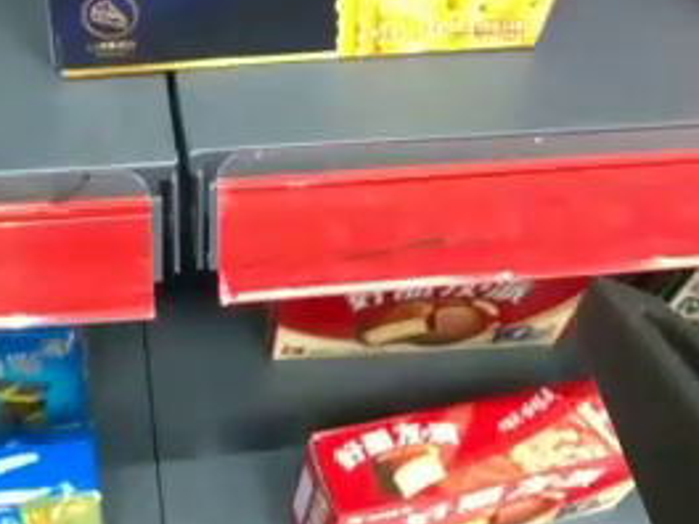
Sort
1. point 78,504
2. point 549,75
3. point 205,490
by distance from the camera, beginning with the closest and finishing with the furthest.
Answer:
point 549,75 < point 78,504 < point 205,490

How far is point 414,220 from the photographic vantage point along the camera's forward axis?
27.2 centimetres

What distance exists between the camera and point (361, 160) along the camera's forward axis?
0.869 ft

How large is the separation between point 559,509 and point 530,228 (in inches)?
15.57

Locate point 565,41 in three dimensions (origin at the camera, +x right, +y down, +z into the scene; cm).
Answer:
(6.9, -7.3, 31.1)

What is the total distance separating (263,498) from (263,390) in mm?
95

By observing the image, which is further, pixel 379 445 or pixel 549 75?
pixel 379 445

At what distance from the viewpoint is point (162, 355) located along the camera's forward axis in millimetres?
681

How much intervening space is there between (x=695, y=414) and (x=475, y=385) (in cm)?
62.0

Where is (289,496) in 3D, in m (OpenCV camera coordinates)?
(-0.044, 0.170, 0.621)

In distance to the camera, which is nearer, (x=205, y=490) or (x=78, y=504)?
(x=78, y=504)

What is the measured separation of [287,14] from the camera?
0.270 m

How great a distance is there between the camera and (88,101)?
262 mm

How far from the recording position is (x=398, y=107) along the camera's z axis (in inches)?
10.94

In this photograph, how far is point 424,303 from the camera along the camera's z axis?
675 millimetres

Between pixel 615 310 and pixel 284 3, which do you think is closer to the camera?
pixel 615 310

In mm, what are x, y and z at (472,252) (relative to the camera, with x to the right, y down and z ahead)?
(37, -3, 281)

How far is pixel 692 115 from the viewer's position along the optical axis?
295 mm

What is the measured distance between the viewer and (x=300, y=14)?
0.272 meters

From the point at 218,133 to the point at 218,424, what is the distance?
1.412 ft

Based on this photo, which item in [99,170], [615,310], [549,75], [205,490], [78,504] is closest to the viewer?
[615,310]

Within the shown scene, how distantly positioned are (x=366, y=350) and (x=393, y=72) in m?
0.443

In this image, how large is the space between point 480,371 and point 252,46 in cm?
49.3
